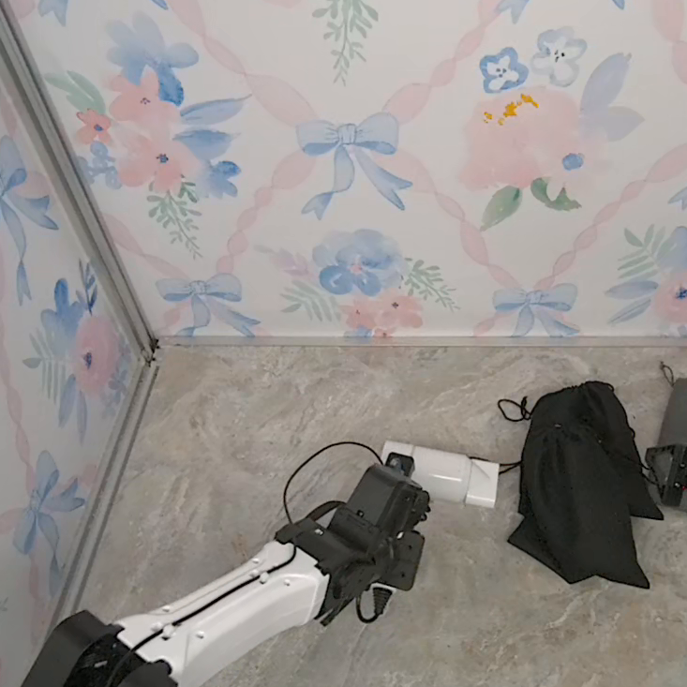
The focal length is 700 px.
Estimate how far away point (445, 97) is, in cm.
93.1
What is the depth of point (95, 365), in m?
1.106
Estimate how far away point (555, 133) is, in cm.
97.0
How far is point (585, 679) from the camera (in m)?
0.869
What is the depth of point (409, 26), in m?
0.874
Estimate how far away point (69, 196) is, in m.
0.996
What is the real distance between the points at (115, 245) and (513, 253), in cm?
62.6
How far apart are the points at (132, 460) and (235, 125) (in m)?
0.521
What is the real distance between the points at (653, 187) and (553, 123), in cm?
19.0
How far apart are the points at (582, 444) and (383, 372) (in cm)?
40.0
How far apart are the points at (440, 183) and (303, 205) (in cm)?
21.1
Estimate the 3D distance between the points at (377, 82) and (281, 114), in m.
0.139
